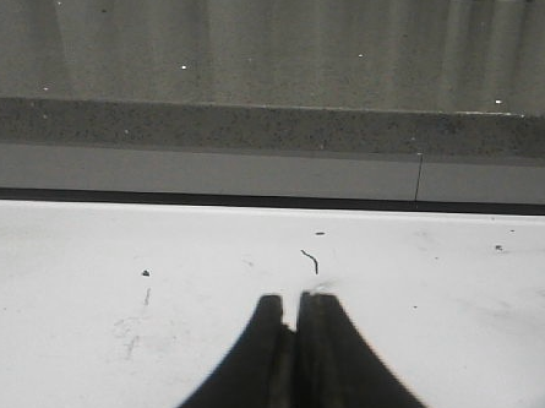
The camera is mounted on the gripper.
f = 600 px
Q1. What's the distance from my viewpoint to the spot at pixel (14, 267)? Answer in cm. Format: JSON
A1. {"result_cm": 45.5}

Q2. Need depth of the spot at pixel (529, 400) from the camera. Answer in cm. Format: JSON
A2. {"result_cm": 33.9}

Q3. I'm wondering how far the spot at pixel (523, 163) is from the spot at pixel (14, 267). Answer in cm. Format: JSON
A3. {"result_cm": 42.4}

Q4. Is the spot at pixel (312, 352) located more distant from the camera compared to the spot at pixel (241, 284)? Format: JSON
A4. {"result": false}

Q5. Which one is farther, camera-wise: the spot at pixel (50, 212) or the spot at pixel (365, 376)? Format: JSON
A5. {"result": "spot at pixel (50, 212)"}

